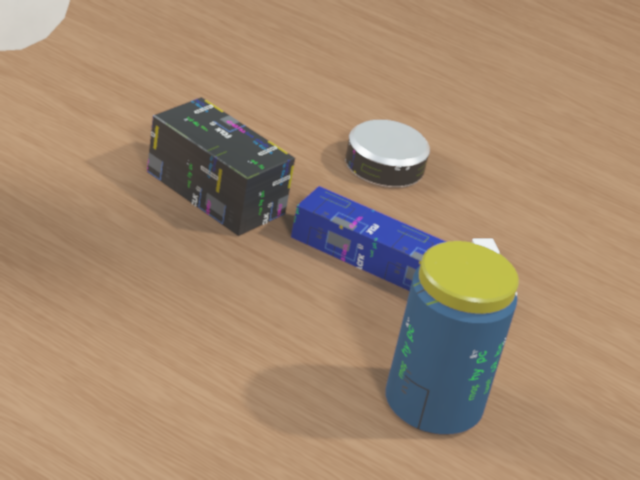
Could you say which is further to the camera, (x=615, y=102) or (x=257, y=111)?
(x=615, y=102)

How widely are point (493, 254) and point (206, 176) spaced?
0.336 meters

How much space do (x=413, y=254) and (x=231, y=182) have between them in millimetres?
184

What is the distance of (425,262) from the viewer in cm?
113.6

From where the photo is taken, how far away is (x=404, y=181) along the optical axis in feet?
4.853

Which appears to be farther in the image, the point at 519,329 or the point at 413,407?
the point at 519,329

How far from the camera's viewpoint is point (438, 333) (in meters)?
1.128

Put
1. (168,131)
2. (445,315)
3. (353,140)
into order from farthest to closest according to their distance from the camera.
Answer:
(353,140) > (168,131) > (445,315)

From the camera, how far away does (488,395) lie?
119.3 centimetres

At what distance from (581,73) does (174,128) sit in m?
0.605

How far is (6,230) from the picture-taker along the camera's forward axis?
1.323 meters

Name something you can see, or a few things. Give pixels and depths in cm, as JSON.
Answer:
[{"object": "can", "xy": [387, 153], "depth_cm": 147.1}]

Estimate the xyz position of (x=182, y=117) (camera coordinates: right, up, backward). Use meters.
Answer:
(-0.134, 0.120, -1.401)

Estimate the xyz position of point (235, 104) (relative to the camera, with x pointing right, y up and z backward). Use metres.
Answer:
(-0.092, 0.148, -1.571)

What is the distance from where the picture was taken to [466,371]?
1.146 metres

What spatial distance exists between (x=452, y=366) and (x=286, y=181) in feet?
1.054

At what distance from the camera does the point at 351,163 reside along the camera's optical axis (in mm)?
1488

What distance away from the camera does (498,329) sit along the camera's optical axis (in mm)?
1131
